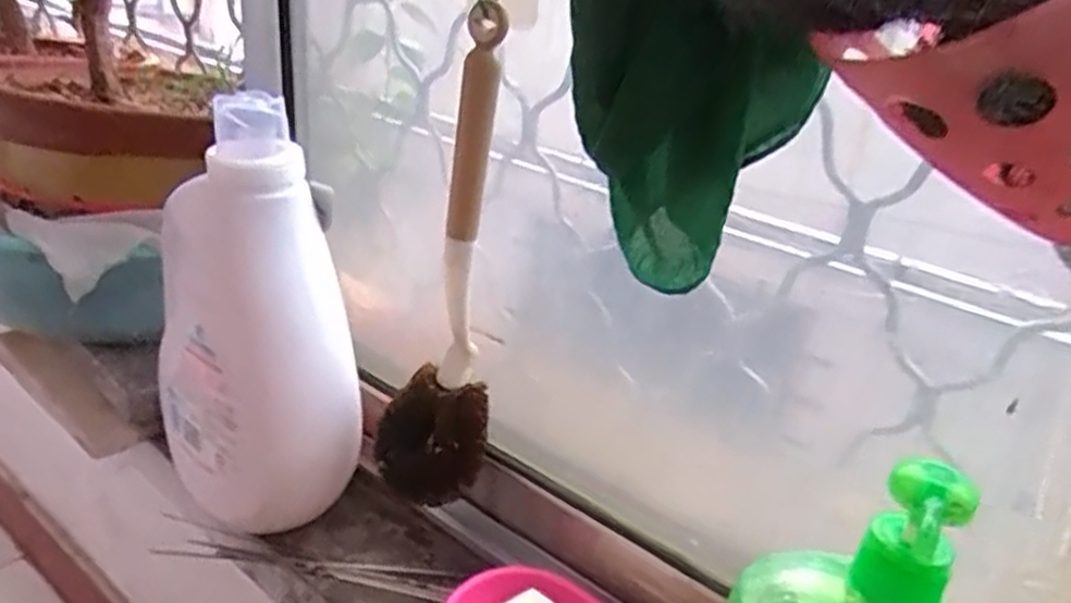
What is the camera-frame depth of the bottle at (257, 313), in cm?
59.8
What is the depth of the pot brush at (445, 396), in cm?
52.8
